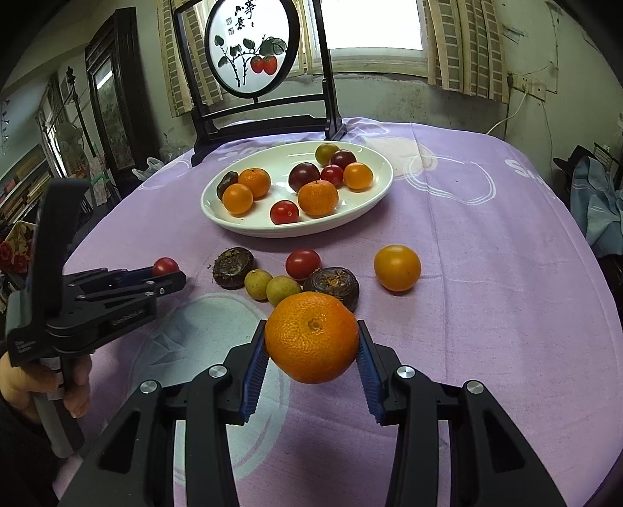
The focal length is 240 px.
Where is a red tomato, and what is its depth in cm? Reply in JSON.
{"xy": [284, 211], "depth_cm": 24.0}
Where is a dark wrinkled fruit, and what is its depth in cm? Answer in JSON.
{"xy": [230, 270], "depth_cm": 21.1}
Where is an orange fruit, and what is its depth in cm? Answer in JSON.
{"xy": [310, 331], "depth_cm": 9.5}
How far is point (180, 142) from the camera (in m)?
1.285
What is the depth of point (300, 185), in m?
0.285
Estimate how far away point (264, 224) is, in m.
0.271
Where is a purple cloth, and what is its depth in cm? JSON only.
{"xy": [511, 305], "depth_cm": 15.5}
